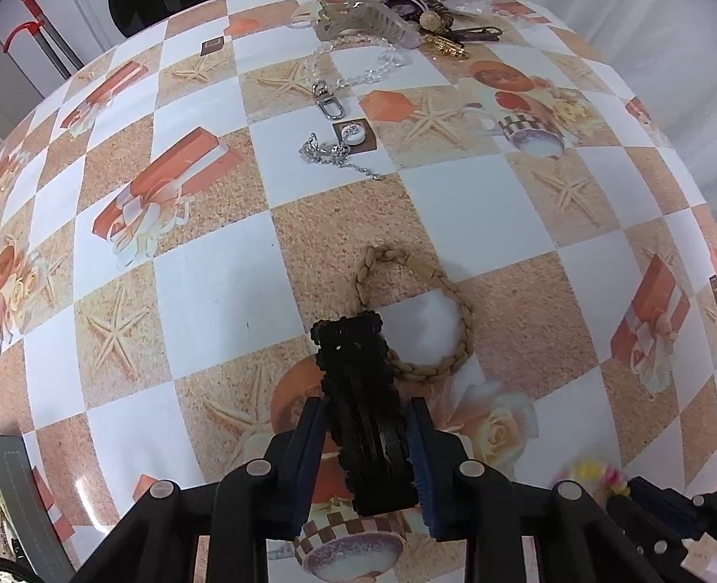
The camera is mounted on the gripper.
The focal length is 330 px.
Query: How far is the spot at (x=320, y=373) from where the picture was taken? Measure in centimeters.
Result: Roughly 13.0 centimeters.
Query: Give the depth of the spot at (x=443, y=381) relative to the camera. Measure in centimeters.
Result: Roughly 12.9 centimeters.
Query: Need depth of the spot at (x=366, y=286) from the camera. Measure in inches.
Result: Roughly 5.5 inches.
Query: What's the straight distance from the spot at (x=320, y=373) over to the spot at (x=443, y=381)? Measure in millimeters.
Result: Roughly 51 millimeters.
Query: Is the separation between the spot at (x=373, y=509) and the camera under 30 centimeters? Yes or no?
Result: Yes.
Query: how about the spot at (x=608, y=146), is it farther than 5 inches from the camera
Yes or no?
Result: Yes.
